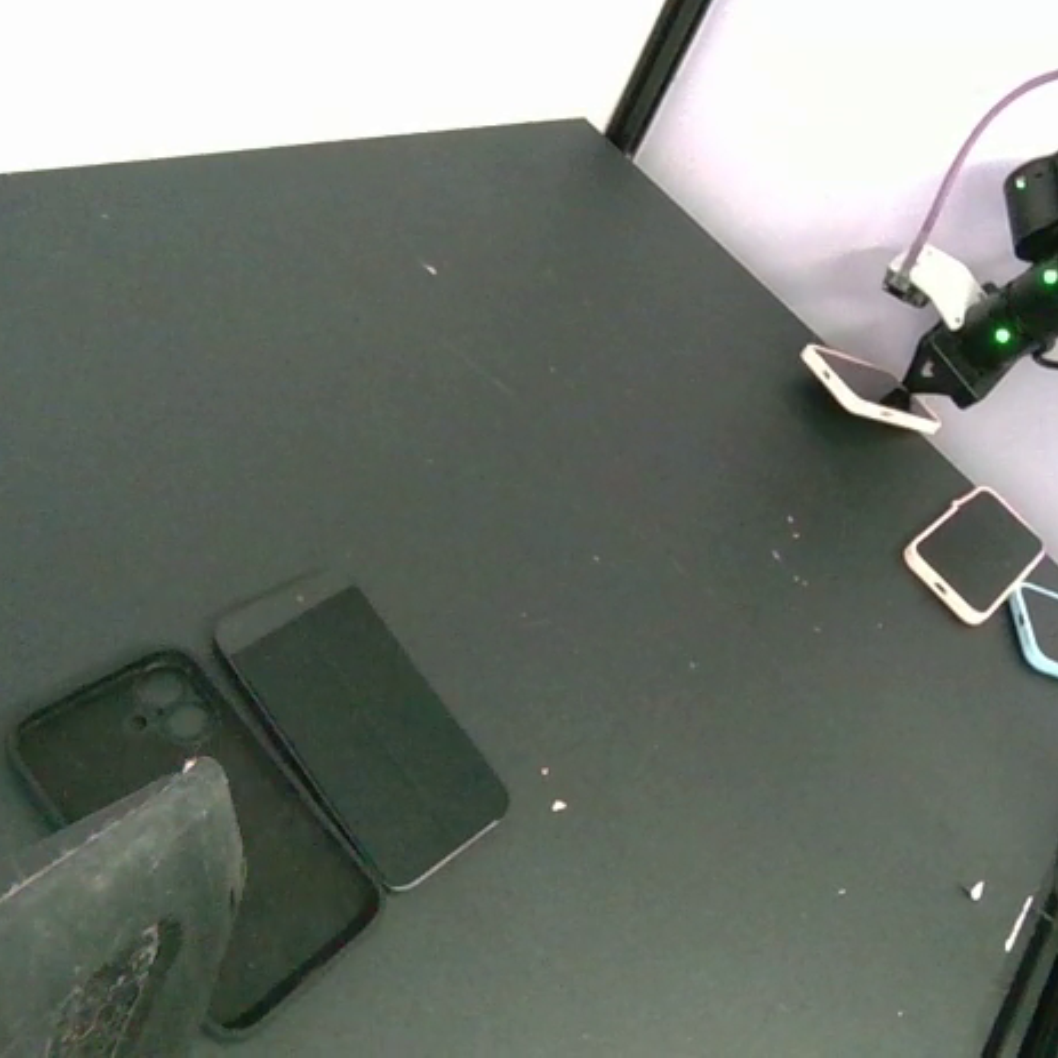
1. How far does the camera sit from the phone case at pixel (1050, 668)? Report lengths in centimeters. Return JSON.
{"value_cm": 64.9}
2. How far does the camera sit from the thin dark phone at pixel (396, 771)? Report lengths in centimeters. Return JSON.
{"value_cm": 39.6}
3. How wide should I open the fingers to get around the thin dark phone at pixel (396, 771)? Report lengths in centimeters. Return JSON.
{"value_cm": 6.8}
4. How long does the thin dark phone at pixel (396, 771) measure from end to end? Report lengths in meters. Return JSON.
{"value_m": 0.147}
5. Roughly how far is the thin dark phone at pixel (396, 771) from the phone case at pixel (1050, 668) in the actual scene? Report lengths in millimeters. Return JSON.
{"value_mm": 476}
